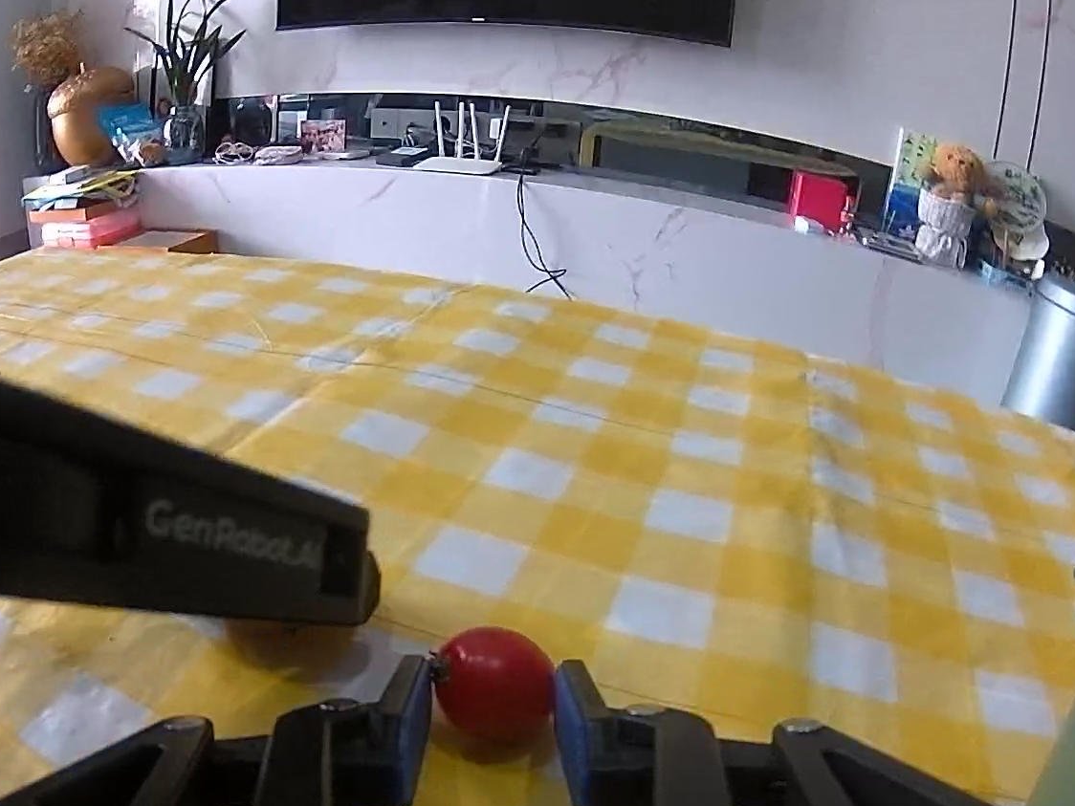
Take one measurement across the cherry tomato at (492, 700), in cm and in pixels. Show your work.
True size ≈ 2.4 cm
Edge pixels: (489, 740), (498, 627)
Apparent size = √((498 − 489)² + (740 − 627)²) = 113 px
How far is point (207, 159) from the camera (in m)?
1.86
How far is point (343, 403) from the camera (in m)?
0.31
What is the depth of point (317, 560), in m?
0.10
